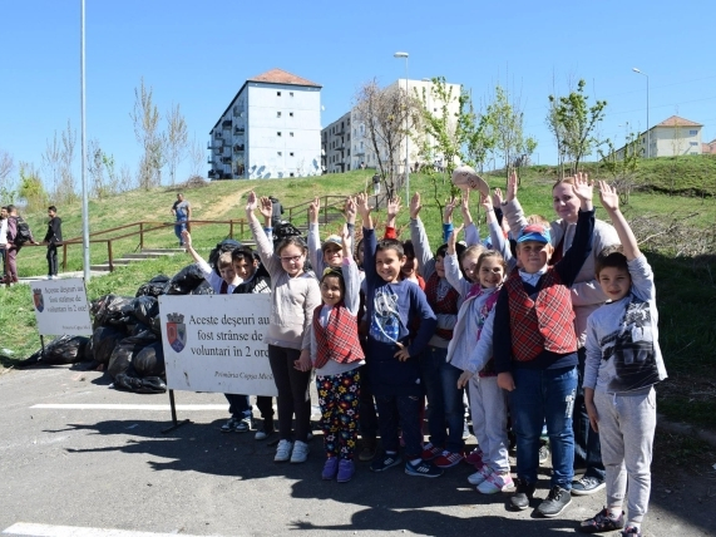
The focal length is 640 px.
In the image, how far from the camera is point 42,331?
8787 millimetres

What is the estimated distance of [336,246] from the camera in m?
4.80

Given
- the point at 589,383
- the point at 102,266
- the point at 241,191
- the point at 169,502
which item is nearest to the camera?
the point at 589,383

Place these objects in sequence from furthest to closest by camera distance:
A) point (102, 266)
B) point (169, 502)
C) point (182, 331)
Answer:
point (102, 266) → point (182, 331) → point (169, 502)

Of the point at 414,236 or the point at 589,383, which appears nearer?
the point at 589,383

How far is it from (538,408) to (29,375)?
23.9 ft

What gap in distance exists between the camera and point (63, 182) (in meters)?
53.2

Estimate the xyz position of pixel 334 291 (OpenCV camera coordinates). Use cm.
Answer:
(-17, 16, 451)

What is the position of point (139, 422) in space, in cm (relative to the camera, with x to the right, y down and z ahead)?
(-210, 148, 614)

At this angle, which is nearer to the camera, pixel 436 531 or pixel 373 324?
pixel 436 531

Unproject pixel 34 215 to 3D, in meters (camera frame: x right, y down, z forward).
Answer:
(-19.94, -3.28, 39.13)

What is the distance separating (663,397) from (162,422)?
4.59m

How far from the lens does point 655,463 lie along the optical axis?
4497 mm

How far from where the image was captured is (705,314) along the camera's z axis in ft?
25.8

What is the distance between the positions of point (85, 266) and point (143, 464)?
1168 centimetres

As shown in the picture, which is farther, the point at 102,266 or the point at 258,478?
the point at 102,266

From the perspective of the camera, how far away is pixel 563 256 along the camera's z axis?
3.95 metres

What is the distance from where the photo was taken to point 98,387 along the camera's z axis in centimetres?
766

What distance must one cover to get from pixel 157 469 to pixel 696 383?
4911 mm

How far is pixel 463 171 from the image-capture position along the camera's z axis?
4975mm

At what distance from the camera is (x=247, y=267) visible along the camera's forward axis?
5618 millimetres

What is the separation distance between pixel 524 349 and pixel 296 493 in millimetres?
1805

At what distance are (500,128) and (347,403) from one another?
16.7 meters
